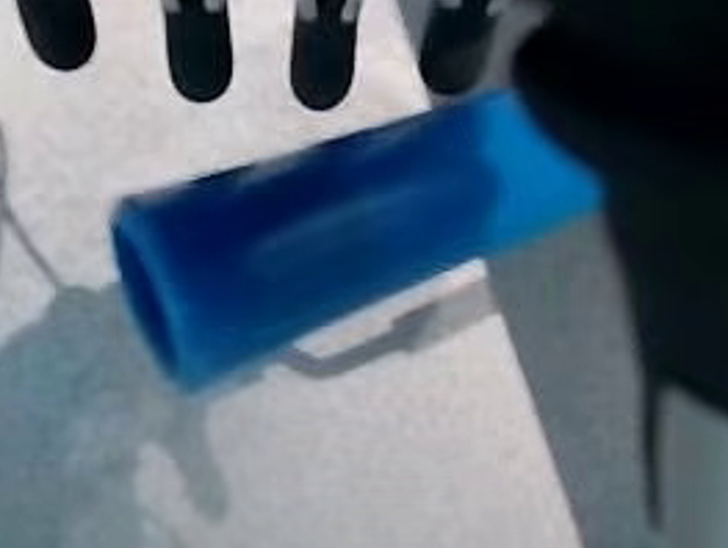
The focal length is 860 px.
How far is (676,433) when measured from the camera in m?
0.124

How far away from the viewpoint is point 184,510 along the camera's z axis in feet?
1.429

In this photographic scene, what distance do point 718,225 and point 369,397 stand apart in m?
0.402

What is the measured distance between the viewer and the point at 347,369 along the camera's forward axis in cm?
48.3

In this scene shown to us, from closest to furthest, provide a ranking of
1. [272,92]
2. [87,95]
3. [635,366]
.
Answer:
1. [87,95]
2. [272,92]
3. [635,366]

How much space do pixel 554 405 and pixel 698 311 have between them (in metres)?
0.445

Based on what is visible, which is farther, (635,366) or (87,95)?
(635,366)

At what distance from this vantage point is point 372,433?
0.485 metres

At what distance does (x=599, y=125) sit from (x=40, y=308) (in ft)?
1.225

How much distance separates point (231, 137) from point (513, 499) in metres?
0.267

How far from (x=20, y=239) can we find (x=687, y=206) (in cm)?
38.2

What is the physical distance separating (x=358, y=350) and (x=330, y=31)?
0.324 metres

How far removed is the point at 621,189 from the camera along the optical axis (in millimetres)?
99

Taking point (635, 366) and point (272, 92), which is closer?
point (272, 92)

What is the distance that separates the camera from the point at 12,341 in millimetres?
411

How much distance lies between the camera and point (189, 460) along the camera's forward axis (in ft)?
1.444

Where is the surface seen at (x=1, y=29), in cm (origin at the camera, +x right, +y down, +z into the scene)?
(-17.6, -11.8, 42.6)

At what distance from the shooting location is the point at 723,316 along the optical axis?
0.105 metres

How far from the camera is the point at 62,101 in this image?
1.430 ft

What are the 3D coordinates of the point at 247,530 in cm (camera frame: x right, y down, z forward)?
(-6.2, 13.7, 44.8)

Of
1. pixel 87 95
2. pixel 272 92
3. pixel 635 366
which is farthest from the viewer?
pixel 635 366

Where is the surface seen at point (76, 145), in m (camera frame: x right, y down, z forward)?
(-0.145, -0.064, 0.436)
